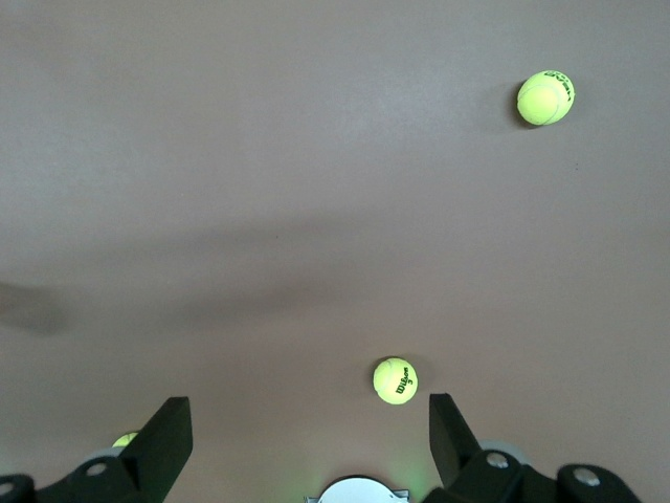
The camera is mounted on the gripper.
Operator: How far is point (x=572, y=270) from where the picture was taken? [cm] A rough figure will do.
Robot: 60 cm
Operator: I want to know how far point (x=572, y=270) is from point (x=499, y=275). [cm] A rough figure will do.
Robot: 11 cm
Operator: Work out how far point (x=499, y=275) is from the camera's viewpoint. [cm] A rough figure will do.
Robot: 61 cm
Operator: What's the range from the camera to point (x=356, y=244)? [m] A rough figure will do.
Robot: 0.61 m
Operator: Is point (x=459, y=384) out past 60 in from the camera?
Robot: no
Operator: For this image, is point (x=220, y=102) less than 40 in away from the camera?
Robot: yes
